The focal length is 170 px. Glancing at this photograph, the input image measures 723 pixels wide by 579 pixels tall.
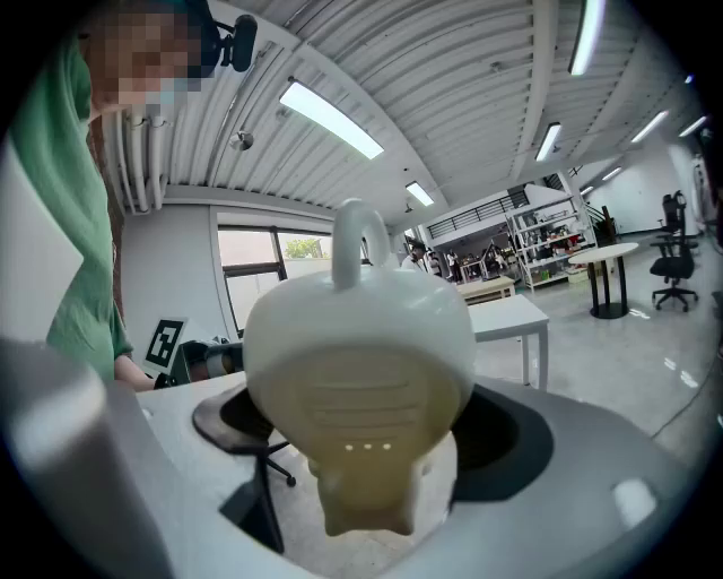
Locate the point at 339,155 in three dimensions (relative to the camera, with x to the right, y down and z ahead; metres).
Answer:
(-0.296, -1.713, 1.849)

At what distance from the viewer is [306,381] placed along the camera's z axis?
0.10 metres

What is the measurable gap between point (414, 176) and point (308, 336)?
11.534ft

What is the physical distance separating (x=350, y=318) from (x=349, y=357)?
2.4cm

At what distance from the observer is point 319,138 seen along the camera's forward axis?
149.1 cm

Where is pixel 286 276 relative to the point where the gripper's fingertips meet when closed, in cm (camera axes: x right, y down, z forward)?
(-118.6, -24.4, 242.2)

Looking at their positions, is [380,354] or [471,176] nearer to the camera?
[380,354]

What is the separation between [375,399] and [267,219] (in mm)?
2826

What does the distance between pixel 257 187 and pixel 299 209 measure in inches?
30.61

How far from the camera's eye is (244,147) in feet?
3.11

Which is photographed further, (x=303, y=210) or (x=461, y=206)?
(x=461, y=206)

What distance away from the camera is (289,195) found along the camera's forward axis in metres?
2.33

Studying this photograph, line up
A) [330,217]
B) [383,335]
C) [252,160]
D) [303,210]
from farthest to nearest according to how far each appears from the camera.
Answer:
[330,217] > [303,210] > [252,160] > [383,335]

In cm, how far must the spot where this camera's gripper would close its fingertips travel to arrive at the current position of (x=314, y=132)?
220.5

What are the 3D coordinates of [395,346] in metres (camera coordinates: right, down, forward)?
(0.020, 0.034, 0.096)

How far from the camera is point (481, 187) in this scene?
11.565 ft

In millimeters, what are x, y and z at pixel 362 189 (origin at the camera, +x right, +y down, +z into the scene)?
(-7, -1782, 2797)

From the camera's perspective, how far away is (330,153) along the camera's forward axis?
1769 mm

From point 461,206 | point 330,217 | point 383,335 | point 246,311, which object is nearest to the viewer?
point 383,335

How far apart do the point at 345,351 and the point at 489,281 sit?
8.854 ft

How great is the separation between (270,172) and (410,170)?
7.234ft

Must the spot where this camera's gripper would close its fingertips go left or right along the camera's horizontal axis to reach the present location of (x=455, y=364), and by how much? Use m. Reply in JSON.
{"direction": "right", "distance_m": 0.068}

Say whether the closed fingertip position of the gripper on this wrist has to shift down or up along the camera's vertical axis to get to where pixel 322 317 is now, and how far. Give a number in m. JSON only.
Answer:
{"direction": "up", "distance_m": 0.036}

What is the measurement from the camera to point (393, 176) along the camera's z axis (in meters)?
2.62

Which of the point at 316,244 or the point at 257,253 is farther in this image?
the point at 316,244

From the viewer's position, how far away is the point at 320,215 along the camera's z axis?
2.89m

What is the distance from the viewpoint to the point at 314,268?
3.11 meters
